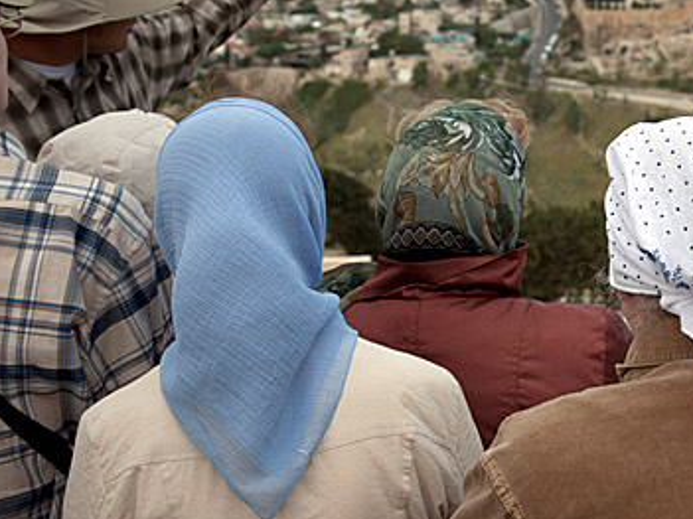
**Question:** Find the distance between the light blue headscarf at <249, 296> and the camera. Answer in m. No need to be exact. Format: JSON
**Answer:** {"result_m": 1.8}

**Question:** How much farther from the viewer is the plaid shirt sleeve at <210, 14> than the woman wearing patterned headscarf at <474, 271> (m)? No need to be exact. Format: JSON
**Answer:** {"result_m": 1.0}

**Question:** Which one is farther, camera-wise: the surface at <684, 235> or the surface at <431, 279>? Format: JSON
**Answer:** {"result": "surface at <431, 279>"}

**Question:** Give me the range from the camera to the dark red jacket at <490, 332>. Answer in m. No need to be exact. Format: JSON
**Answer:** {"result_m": 2.1}

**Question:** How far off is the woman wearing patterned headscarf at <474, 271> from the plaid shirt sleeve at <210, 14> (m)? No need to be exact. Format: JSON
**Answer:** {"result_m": 1.3}

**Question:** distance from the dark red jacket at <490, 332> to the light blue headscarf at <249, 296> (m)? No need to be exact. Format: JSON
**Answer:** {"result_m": 0.4}

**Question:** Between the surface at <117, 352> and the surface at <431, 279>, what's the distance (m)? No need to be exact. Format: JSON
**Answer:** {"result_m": 0.5}

